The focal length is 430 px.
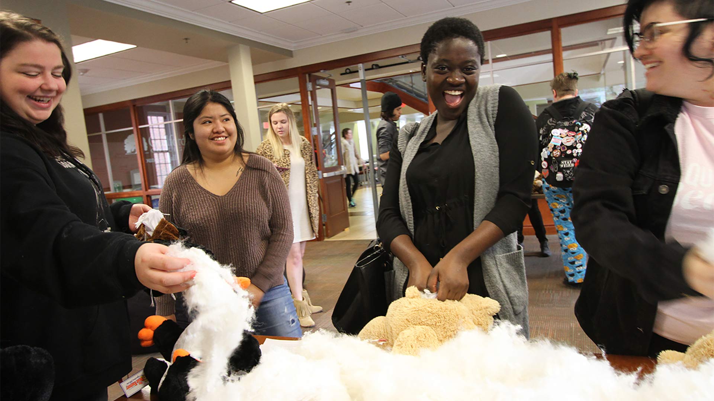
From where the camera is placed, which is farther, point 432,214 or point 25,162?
point 432,214

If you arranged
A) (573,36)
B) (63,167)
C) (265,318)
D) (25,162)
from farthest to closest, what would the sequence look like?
1. (573,36)
2. (265,318)
3. (63,167)
4. (25,162)

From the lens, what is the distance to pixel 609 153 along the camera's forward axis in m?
0.93

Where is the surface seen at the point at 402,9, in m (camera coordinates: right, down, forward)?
(0.60, -2.51, 5.59)

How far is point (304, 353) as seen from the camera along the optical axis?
952 millimetres

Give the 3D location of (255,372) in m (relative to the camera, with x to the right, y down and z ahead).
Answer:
(-0.20, 0.35, 0.86)

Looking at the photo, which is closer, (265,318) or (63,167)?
(63,167)

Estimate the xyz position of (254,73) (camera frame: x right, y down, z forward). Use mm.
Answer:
(-1767, -2182, 7324)

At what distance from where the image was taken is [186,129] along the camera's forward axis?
1.88 meters

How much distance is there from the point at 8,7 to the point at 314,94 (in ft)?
13.7

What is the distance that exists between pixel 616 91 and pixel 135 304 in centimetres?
567

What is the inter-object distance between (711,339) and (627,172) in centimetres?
35

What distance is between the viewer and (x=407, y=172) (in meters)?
1.34

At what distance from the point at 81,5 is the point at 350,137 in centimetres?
808

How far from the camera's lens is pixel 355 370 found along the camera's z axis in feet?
2.72

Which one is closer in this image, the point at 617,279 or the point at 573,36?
the point at 617,279

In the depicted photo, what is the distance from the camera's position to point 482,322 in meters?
0.98

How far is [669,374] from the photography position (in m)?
0.70

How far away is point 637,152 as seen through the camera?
3.04 feet

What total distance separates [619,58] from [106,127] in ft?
31.5

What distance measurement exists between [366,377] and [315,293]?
11.7 feet

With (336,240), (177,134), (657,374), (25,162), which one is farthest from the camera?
(177,134)

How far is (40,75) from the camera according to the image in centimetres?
95
